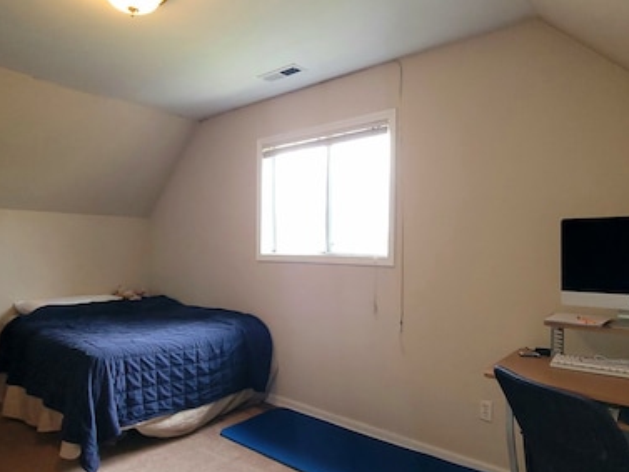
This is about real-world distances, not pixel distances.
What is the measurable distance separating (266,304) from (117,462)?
148 centimetres

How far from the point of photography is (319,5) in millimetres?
2177

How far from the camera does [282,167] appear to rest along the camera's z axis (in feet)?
11.6

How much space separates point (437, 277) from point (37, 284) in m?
3.50

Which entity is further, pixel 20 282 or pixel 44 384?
pixel 20 282

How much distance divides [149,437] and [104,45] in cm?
245

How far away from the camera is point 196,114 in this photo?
3.97m

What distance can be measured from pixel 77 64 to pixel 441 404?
3.14 m

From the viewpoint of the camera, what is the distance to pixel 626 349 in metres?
1.94

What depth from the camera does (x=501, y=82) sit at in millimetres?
2376

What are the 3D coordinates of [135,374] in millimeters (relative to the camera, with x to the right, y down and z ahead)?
(-1046, 822, 2553)

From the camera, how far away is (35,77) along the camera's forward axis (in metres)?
3.10

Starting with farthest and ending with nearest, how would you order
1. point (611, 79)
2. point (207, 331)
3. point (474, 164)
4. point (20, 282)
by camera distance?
1. point (20, 282)
2. point (207, 331)
3. point (474, 164)
4. point (611, 79)

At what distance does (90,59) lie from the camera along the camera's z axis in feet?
9.25

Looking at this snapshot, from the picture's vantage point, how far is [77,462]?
249 centimetres

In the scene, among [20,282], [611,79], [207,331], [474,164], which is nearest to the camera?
[611,79]

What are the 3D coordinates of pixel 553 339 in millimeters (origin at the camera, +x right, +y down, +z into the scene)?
(1111, 482, 1945)

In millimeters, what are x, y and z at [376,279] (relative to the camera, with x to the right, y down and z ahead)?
(419, 294, 2854)

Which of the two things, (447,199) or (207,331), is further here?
(207,331)

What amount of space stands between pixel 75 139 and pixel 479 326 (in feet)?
11.1

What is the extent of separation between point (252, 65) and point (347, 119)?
0.72 m

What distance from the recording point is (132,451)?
263 centimetres

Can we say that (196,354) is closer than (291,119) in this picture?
Yes
